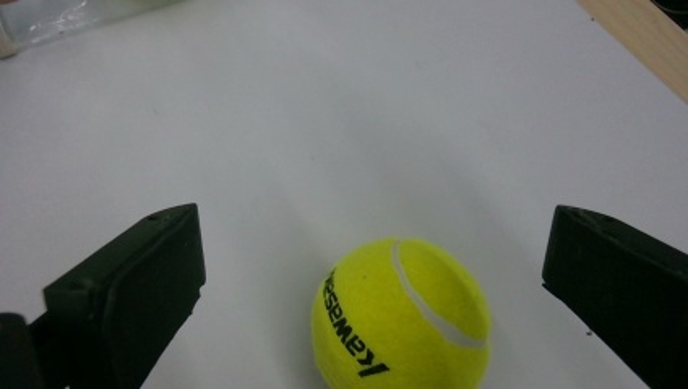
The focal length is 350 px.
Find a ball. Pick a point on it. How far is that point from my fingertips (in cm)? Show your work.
Where the fingertips would meet: at (371, 214), depth ≈ 11.2 cm
Ball: at (401, 316), depth ≈ 10.8 cm
Ahead = object depth - fingertip depth = 10.8 - 11.2 = -0.4 cm
Right of the fingertips ≈ 0.9 cm
Down from the fingertips ≈ 3.1 cm
Distance = sqrt(ahead^2 + right^2 + down^2) = sqrt((-0.4)^2 + 0.9^2 + 3.1^2) = 3.3 cm
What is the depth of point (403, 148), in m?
0.202
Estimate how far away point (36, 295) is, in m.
0.156
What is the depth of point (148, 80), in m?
0.202
